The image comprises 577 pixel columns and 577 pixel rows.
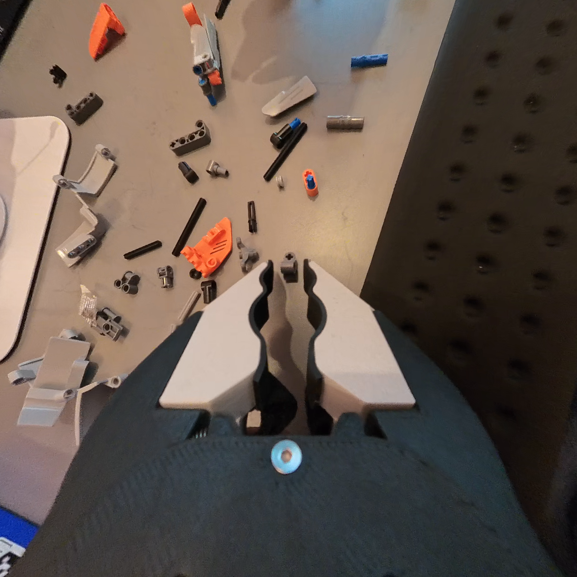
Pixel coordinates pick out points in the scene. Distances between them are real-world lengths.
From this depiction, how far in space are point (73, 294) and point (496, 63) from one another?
1.039 ft

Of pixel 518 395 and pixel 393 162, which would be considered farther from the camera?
pixel 393 162

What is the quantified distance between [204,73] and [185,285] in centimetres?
15.3

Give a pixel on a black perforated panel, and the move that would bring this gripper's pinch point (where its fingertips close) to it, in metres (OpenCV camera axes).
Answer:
(483, 218), offset (0.097, -0.019, -0.032)

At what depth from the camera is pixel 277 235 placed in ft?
0.541

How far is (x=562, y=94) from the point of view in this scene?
120 mm

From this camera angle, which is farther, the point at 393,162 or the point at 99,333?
the point at 99,333

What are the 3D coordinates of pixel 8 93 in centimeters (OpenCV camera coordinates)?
(-28.7, -20.0, 24.8)

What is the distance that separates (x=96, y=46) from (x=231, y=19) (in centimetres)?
12.8

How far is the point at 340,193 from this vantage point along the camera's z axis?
0.524 ft

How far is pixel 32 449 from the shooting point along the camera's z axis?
0.182m

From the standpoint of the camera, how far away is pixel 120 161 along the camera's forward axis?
0.204 meters

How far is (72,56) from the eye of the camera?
0.770ft

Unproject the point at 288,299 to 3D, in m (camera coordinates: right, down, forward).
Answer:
(0.000, 0.007, 0.157)

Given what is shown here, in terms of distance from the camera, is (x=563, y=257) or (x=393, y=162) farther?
(x=393, y=162)

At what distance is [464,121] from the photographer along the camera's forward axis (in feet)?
0.423

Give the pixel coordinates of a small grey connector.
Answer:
(288, 267)

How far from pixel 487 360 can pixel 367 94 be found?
178mm

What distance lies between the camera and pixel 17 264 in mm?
207

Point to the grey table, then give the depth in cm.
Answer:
(337, 218), 15.8 cm
